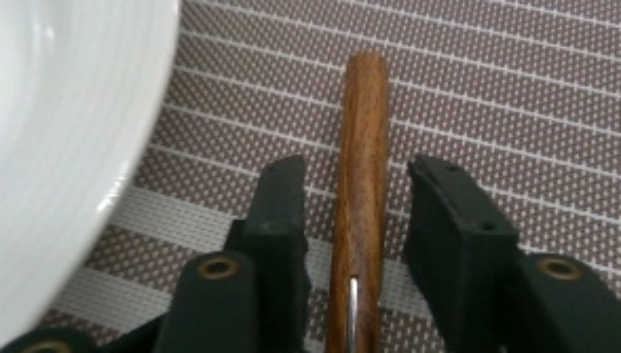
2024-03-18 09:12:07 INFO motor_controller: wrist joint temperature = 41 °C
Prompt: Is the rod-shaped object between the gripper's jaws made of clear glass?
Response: No, it appears to be wooden.

Prompt: Estimate how far from the lens point column 419, row 77 is. Give it in inches.
Response: 5.1 in

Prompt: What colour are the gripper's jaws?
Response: Black.

Prompt: Now determine: the striped placemat at column 524, row 32 or the wooden-handled utensil at column 362, row 115, which is farther from the camera?
Response: The striped placemat

Prompt: Can you measure the wooden-handled utensil at column 362, row 115 to the striped placemat at column 524, row 32, in inches?
Response: 2.7 in

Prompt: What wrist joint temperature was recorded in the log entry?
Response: 41 °C.

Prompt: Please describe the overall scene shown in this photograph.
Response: A close view shows two dark gripper jaws on either side of a slender brown object with a visible grain. It lies on a woven, striped textile surface. Part of a glossy white round item, resembling a plate, is visible on the left.

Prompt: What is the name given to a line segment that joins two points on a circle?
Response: A line segment that joins two points on a circle is called a chord.

